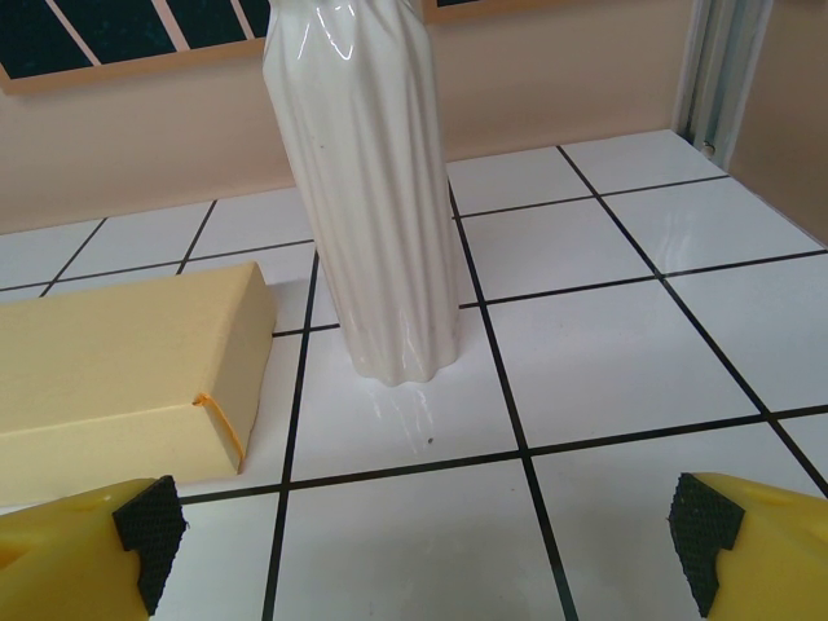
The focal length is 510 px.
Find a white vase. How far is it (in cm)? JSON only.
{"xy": [349, 70], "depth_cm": 15.5}
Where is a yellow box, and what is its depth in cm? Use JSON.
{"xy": [131, 381], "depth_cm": 21.1}
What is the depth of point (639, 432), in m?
0.208
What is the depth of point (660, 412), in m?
0.214
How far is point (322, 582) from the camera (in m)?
0.179
